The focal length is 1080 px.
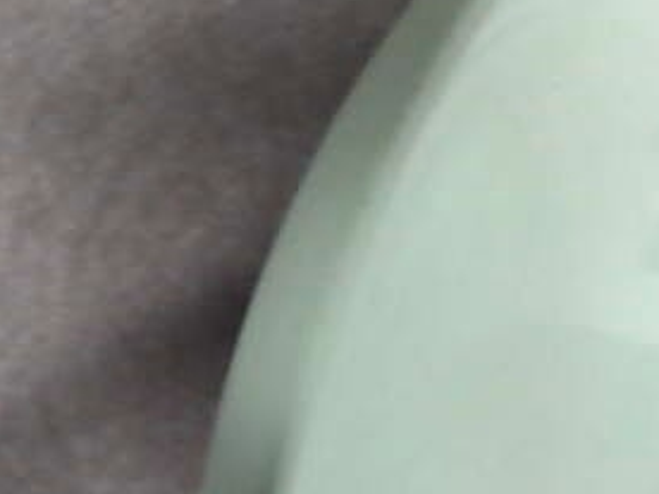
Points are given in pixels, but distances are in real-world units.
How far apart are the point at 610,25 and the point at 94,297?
9.7 cm

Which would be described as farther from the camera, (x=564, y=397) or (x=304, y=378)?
(x=564, y=397)

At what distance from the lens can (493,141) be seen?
13.4cm

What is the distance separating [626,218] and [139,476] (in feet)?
0.33

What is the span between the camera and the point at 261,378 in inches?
3.70

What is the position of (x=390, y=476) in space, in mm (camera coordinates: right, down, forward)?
(7, 28, 132)

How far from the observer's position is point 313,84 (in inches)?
8.09

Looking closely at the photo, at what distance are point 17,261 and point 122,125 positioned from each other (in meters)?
0.03

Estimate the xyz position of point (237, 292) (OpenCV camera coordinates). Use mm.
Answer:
(-17, 9, 204)

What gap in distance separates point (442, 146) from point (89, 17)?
0.08m

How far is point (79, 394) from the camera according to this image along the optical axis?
19.3 centimetres

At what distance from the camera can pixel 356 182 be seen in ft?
0.31

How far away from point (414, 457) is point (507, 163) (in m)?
0.04

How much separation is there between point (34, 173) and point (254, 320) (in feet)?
0.32

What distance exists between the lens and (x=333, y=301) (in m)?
0.09

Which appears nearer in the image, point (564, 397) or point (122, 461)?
point (564, 397)

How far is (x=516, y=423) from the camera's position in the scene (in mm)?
151

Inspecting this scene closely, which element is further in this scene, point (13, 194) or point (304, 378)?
point (13, 194)

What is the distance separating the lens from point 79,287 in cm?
19.0

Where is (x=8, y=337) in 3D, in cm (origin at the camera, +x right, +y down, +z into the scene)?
(-5.7, 1.6, 18.5)

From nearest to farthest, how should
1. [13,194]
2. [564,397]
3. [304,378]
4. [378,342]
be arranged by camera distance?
1. [304,378]
2. [378,342]
3. [564,397]
4. [13,194]

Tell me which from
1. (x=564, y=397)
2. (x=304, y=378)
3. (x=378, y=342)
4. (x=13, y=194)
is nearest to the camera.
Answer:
(x=304, y=378)

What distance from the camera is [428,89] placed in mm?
96
